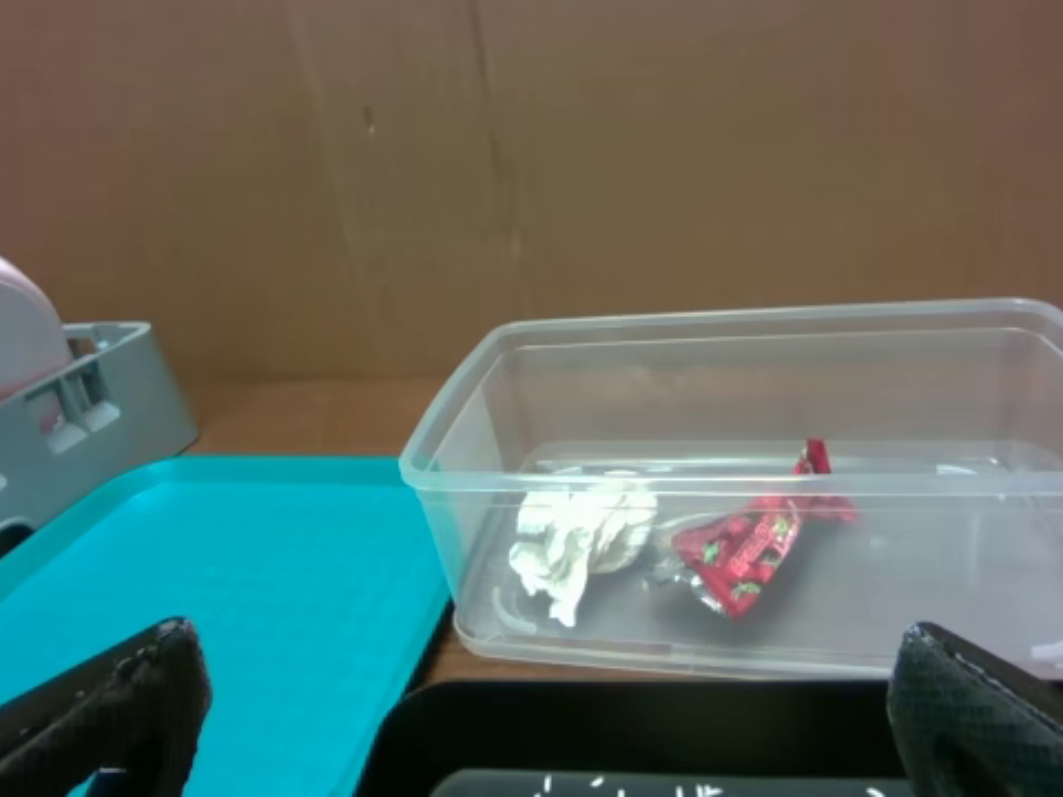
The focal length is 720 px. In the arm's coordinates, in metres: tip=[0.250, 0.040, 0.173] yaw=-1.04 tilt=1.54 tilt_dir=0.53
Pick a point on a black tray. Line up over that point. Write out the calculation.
Black tray: pixel (506, 720)
Spot straight below the gripper: below the image
Error right in the image ≈ -0.036 m
Error up in the image ≈ 0.125 m
Image right, in the arm's axes = (cos(yaw), sin(yaw)) = (cos(-1.04), sin(-1.04)) = (0.506, -0.862)
Image up, in the arm's axes = (-sin(yaw), cos(yaw)) = (0.862, 0.506)
Move = error right · image right + error up · image up = -0.036 · (0.506, -0.862) + 0.125 · (0.862, 0.506) = (0.090, 0.094) m
Target = tip + move = (0.250, 0.040) + (0.090, 0.094) = (0.340, 0.134) m
Length of the move = √(0.090² + 0.094²) = 0.130 m
Lined up before the move (within 0.02 m)? 0.130 ≥ 0.02, so no
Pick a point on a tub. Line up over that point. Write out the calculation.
Tub: pixel (816, 333)
Spot straight below the gripper: below the image
Error right in the image ≈ 0.147 m
Error up in the image ≈ 0.323 m
Image right, in the arm's axes = (cos(yaw), sin(yaw)) = (cos(-1.04), sin(-1.04)) = (0.506, -0.862)
Image up, in the arm's axes = (-sin(yaw), cos(yaw)) = (0.862, 0.506)
Move = error right · image right + error up · image up = 0.147 · (0.506, -0.862) + 0.323 · (0.862, 0.506) = (0.353, 0.037) m
Target = tip + move = (0.250, 0.040) + (0.353, 0.037) = (0.603, 0.077) m
Length of the move = √(0.353² + 0.037²) = 0.355 m
Lined up before the move (within 0.02 m)? 0.355 ≥ 0.02, so no
